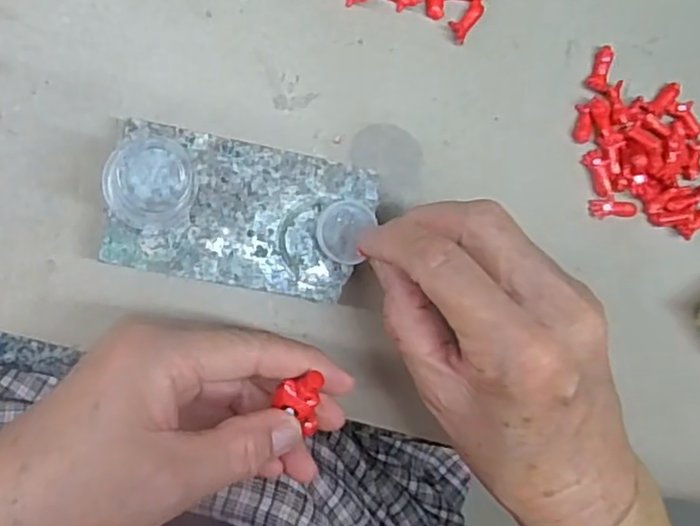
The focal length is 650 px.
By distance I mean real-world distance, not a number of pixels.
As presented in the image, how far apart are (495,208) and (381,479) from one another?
0.24 meters

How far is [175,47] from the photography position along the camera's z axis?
0.891 feet

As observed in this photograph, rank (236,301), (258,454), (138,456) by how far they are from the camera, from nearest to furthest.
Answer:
(138,456)
(258,454)
(236,301)

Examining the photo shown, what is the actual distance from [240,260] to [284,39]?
4.07 inches

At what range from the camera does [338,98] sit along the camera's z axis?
29.9cm

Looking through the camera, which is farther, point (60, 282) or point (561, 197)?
point (561, 197)

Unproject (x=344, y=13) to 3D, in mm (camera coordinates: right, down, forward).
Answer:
(-4, -116, 296)

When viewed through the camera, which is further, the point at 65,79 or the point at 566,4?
the point at 566,4

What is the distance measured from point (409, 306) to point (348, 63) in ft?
0.38

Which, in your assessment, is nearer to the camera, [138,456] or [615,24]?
[138,456]

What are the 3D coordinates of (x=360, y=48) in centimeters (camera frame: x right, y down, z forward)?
(0.4, -10.0, 30.1)

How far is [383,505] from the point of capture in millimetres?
416

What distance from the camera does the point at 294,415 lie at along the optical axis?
0.826ft

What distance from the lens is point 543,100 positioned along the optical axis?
336mm

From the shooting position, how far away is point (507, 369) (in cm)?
22.8

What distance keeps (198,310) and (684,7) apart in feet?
0.96

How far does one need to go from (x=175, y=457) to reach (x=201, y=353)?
35 mm

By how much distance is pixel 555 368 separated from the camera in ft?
0.75

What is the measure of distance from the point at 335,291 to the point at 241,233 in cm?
4.8

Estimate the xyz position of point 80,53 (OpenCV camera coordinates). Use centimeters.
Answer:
(-11.5, -8.9, 25.5)

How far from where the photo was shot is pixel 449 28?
0.32 m

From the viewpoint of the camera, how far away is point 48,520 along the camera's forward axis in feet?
0.65

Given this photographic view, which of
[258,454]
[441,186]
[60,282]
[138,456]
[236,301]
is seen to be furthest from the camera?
[441,186]
